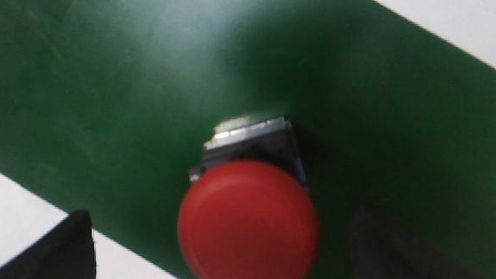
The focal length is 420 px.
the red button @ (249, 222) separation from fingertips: 0.3 inches
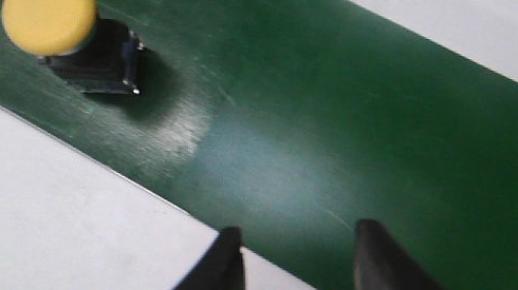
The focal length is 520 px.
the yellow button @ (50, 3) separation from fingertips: 6.4 inches
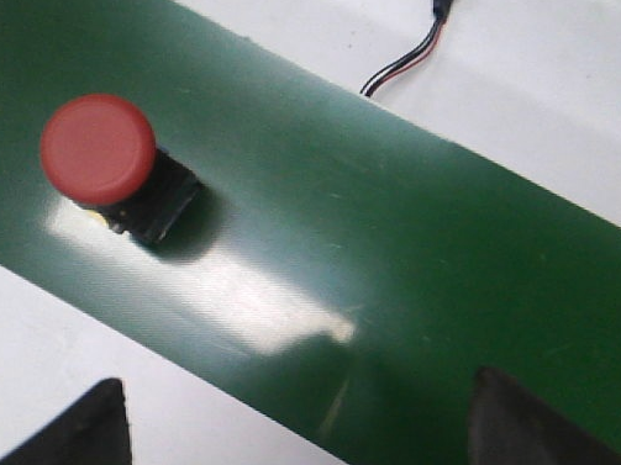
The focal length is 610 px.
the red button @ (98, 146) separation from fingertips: 4.5 inches
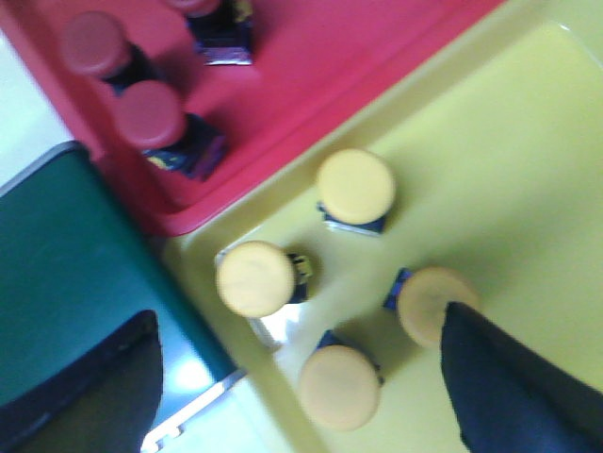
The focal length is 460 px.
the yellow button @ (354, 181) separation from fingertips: 4.9 inches
